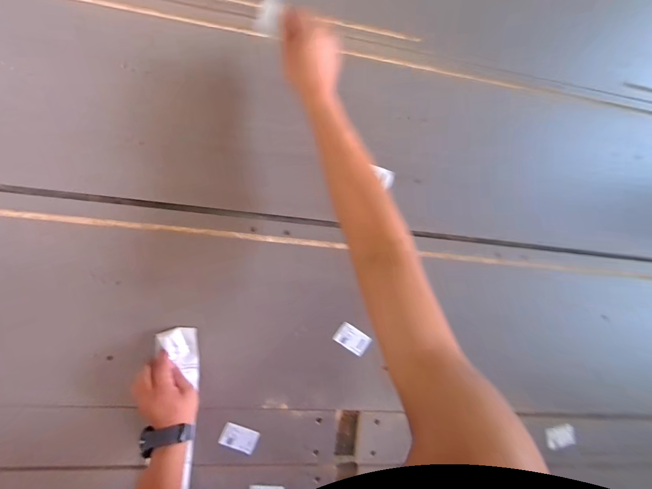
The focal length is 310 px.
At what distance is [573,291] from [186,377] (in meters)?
0.97

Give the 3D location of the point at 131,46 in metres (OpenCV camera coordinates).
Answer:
(-0.313, -0.318, 0.492)

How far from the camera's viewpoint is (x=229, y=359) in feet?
2.00

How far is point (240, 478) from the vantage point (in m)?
0.56

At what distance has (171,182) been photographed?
56.8 centimetres

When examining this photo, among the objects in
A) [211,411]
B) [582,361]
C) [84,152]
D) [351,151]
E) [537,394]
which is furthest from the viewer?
[537,394]

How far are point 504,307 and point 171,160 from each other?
1.10 m

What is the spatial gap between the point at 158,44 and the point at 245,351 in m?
0.57

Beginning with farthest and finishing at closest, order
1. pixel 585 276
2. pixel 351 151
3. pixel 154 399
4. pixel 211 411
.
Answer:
pixel 585 276 → pixel 211 411 → pixel 154 399 → pixel 351 151

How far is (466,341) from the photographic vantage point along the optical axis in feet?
4.01

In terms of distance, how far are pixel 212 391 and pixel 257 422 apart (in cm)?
10.6

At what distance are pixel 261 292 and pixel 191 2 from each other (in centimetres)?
54.1

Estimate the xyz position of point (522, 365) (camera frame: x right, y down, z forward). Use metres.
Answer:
(0.693, 0.428, 1.076)

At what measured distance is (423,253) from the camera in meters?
0.59

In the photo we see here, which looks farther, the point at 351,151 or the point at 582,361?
the point at 582,361

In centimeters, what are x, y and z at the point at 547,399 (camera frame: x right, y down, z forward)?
(75.5, 52.9, 104.1)

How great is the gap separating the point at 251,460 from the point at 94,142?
2.058 feet

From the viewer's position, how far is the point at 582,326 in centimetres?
87.0

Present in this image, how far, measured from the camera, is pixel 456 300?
1211mm

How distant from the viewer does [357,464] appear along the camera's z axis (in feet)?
1.94

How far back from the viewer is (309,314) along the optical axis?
0.66m

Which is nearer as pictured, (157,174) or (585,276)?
(157,174)

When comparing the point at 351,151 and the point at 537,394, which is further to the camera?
the point at 537,394
